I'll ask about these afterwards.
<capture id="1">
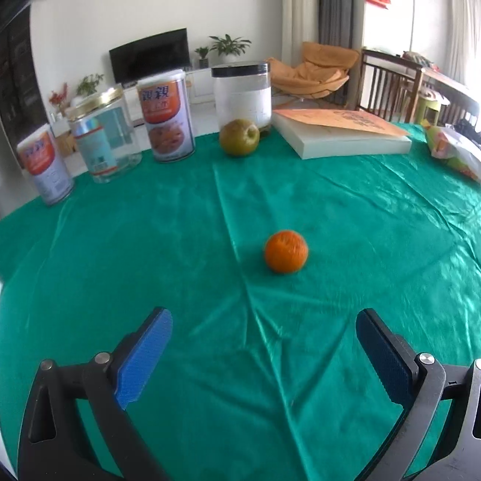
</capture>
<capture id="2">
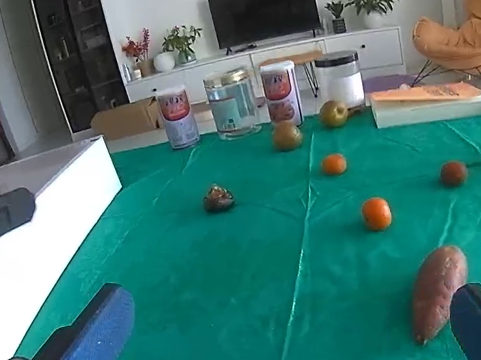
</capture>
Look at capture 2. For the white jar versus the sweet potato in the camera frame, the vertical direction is up.
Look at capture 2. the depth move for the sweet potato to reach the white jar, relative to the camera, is farther
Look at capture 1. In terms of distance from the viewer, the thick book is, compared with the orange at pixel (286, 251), farther.
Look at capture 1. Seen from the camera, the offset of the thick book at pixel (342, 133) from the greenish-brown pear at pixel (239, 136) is 0.140 m right, 0.025 m up and 0.023 m forward.
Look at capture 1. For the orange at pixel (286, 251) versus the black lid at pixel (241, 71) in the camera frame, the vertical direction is down.
